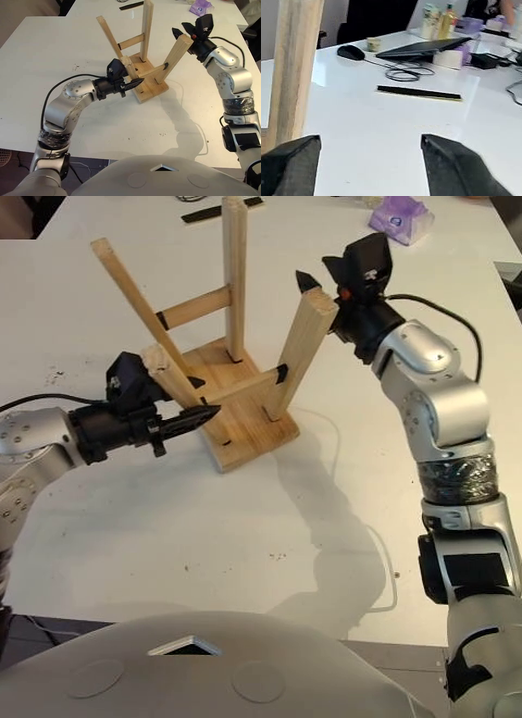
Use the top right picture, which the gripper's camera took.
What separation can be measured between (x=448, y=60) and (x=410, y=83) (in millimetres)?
237

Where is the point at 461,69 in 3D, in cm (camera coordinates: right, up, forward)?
(21.8, 8.6, 82.5)

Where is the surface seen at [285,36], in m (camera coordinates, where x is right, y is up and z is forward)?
(-0.053, 0.030, 0.130)

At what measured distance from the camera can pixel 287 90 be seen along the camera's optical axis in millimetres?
139

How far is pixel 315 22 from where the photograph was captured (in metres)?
0.135

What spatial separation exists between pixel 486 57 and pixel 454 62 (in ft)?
0.453

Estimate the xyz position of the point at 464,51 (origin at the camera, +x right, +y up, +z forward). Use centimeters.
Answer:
(23.5, 14.7, 86.6)

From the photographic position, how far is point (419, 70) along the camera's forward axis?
0.769 m

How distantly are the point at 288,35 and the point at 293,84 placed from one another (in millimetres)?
25

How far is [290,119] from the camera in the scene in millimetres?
145

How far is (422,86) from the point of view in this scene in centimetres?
65.4

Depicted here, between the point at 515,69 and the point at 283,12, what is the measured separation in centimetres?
88.8

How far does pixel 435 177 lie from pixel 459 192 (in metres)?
0.020

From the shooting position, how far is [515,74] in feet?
2.748

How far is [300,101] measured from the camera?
0.146m

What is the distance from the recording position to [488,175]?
66 mm

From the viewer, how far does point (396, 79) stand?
676mm

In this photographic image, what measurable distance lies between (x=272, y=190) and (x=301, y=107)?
0.095 meters
